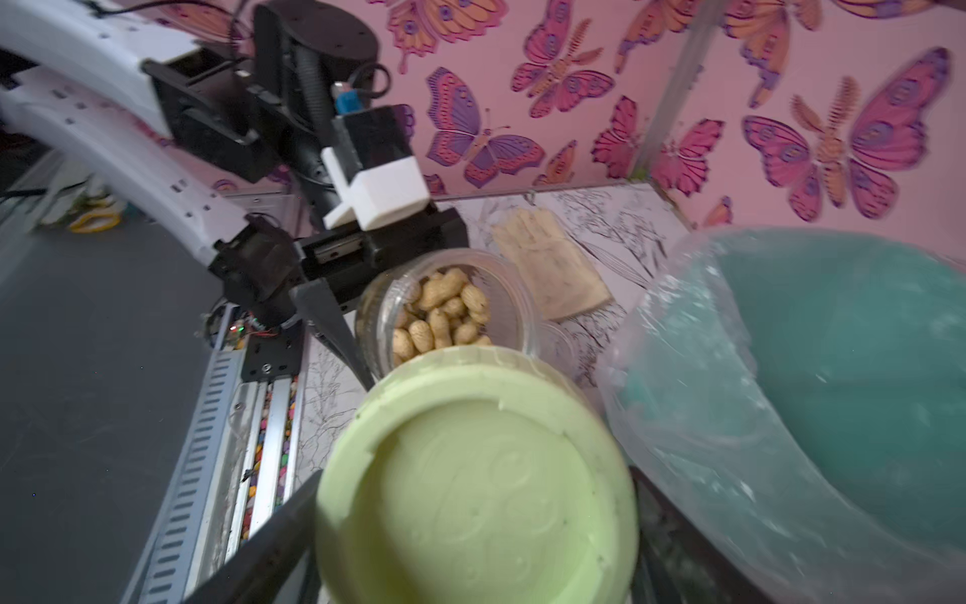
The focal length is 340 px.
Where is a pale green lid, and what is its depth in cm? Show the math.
Position in the image: (478, 496)
Edge pixels: (323, 475), (628, 475)
Size in pixels = 628 - 323 = 305 px
True size ≈ 7.3 cm
Depth = focal length · true size / size in pixels = 340 · 7.3 / 305 = 8.1 cm
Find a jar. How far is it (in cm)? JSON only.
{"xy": [380, 300], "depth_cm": 20.3}
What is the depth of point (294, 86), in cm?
20.7
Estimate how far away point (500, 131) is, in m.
0.703
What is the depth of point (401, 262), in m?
0.236
